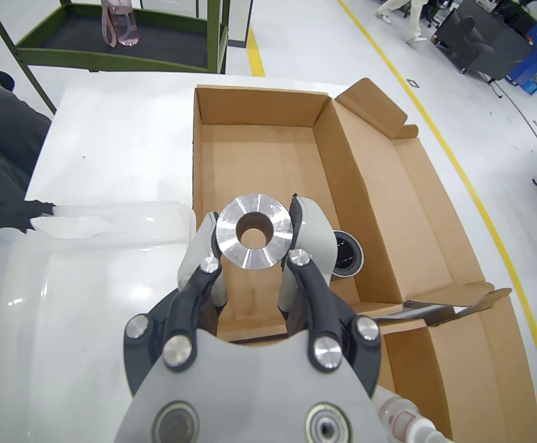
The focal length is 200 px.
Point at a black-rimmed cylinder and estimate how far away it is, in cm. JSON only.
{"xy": [347, 253], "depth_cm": 22.4}
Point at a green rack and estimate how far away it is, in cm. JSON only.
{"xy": [123, 60], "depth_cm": 59.0}
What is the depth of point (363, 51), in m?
1.92
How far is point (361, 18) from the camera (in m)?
2.35
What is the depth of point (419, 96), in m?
1.75
